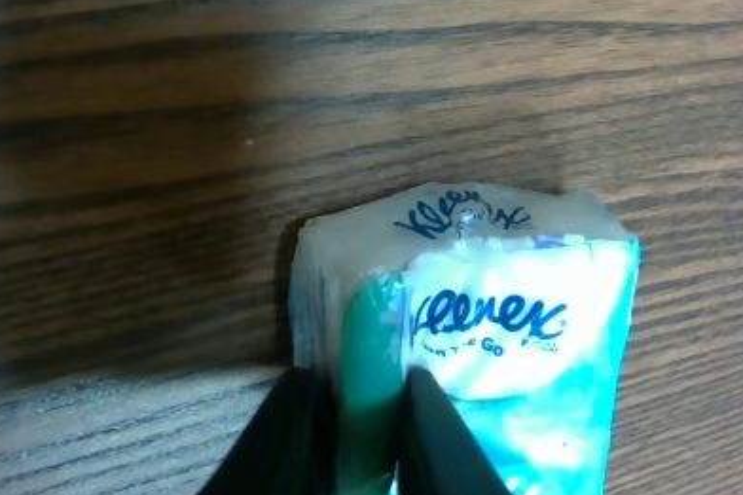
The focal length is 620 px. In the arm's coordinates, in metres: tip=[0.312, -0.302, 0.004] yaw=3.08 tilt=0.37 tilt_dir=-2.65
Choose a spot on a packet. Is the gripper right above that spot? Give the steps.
Packet: at (467, 279)
Going straight down, the gripper lands at: (346, 401)
Offset right in the picture ≈ 0.016 m
Offset up in the picture ≈ 0.021 m
Picture right, in the arm's axes = (cos(yaw), sin(yaw)) = (cos(3.08), sin(3.08)) = (-0.998, 0.062)
Picture up, in the arm's axes = (-sin(yaw), cos(yaw)) = (-0.062, -0.998)
Move = offset right × picture right + offset up × picture up = 0.016 × (-0.998, 0.062) + 0.021 × (-0.062, -0.998) = (-0.017, -0.020) m
Goal = tip + move = (0.312, -0.302) + (-0.017, -0.020) = (0.295, -0.322) m
Length of the move = √((-0.017)² + (-0.020)²) = 0.026 m
Lined up (within 0.02 m)? 0.026 ≥ 0.02, so no
